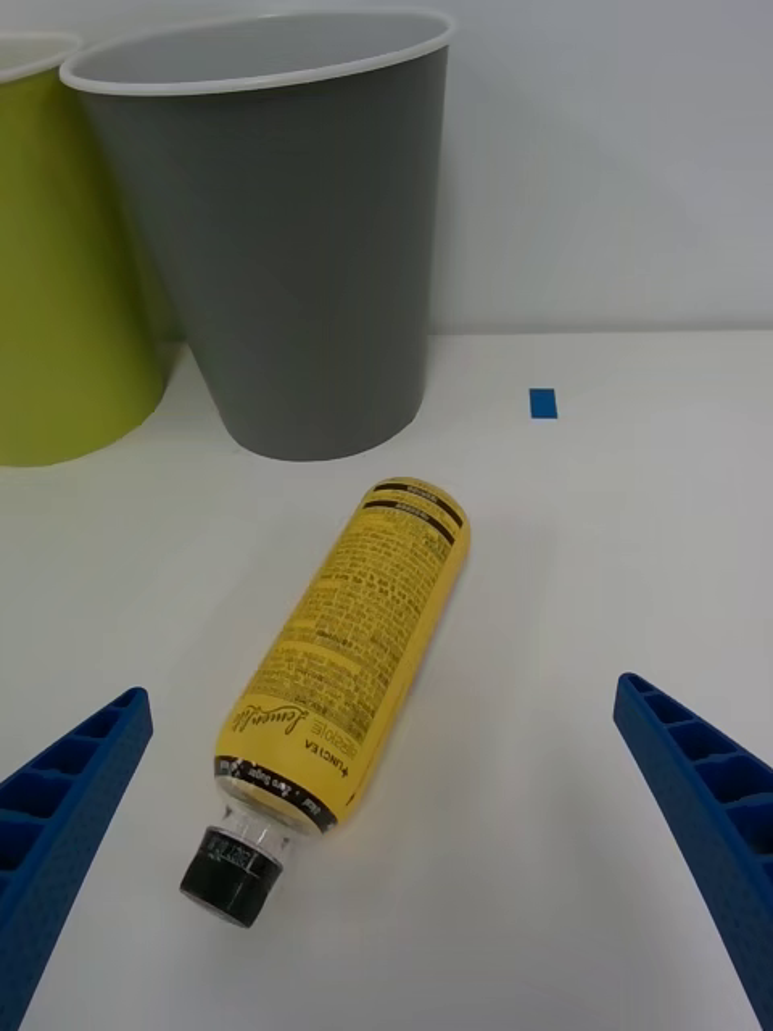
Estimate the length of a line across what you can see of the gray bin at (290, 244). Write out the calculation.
Real size ≈ 28.6 cm
Edge pixels: (254, 18), (294, 459)
Apparent size = sqrt((294 - 254)^2 + (459 - 18)^2) = 443 px
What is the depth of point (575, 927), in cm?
23.7
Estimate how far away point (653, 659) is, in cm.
31.4
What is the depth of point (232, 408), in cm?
42.8
